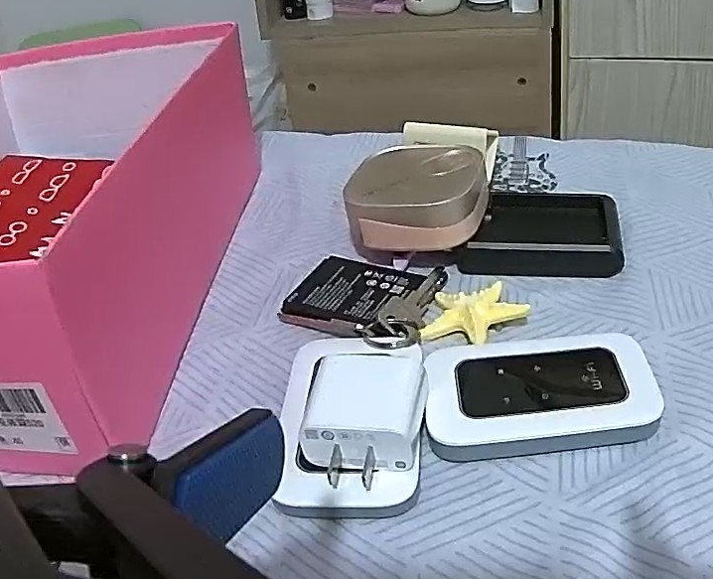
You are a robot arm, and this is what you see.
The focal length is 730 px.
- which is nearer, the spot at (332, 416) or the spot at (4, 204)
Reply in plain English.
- the spot at (332, 416)
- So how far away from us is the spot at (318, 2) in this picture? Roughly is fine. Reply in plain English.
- Its depth is about 46in.
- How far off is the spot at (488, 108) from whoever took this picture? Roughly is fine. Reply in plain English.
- About 46in.
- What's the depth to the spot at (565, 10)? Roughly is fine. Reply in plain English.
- Somewhere near 40in.
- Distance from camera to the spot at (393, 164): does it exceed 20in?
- no
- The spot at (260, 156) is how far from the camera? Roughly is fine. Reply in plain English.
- It's 20in away.
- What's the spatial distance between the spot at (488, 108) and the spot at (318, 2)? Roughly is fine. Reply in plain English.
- It's about 13in.
